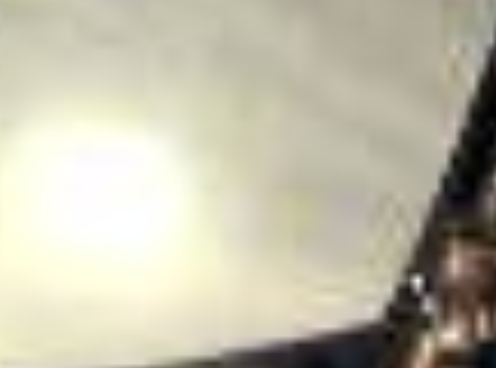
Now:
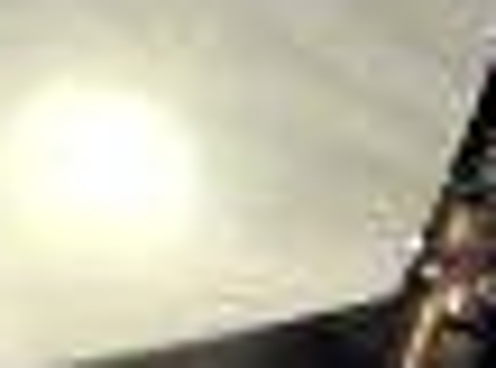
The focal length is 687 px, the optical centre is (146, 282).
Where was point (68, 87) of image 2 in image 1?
[64, 113]
